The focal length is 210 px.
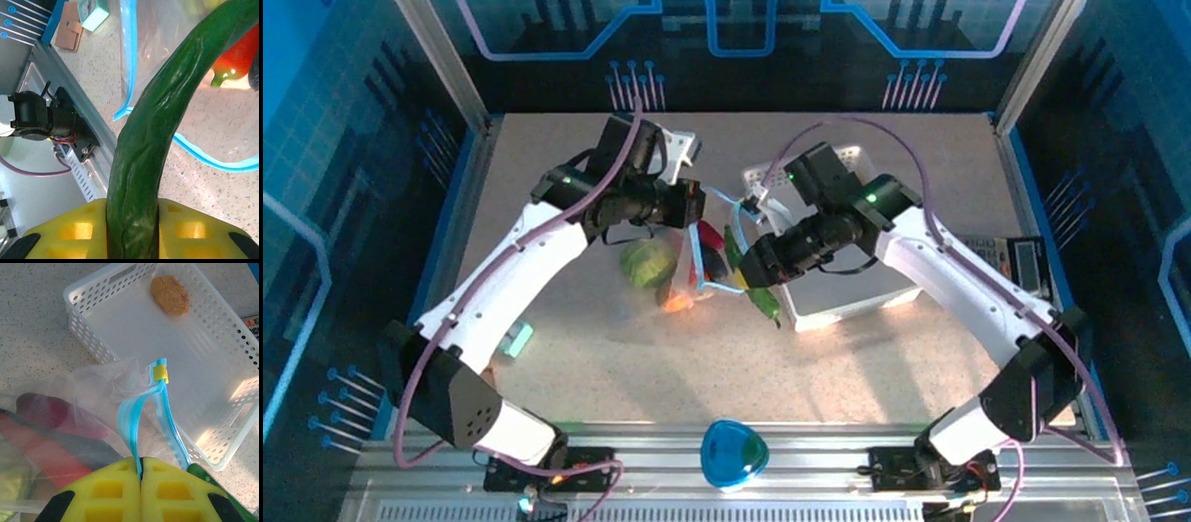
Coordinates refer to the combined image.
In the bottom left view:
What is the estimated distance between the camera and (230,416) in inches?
15.10

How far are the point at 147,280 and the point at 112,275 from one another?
0.436 ft

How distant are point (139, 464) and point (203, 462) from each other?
10.28 inches

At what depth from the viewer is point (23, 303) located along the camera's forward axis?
34.5cm

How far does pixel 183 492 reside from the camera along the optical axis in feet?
0.222

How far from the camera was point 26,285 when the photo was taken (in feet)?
1.160

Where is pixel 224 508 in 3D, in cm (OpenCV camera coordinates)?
(2.5, 3.1, 5.5)

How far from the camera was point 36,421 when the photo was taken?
0.284m

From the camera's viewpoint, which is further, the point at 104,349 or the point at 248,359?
the point at 248,359

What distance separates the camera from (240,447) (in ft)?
1.382

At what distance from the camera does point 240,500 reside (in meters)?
0.391

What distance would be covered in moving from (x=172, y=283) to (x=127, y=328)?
0.417 feet

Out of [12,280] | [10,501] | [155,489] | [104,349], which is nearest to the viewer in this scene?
[155,489]

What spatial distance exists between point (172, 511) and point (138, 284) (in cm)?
44.7

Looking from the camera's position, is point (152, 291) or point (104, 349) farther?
point (152, 291)

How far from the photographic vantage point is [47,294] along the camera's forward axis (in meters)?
0.362

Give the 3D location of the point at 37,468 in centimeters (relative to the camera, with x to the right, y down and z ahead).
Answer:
(-10.9, 9.0, 25.1)
